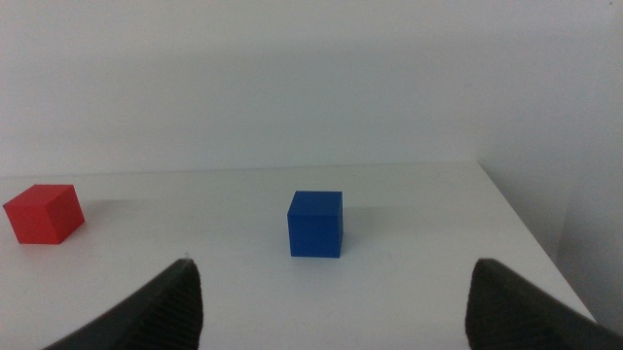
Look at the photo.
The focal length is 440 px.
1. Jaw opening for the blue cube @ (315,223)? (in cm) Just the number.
5.2
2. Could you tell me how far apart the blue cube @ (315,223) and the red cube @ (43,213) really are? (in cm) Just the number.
30.5
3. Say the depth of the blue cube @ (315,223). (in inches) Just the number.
16.8
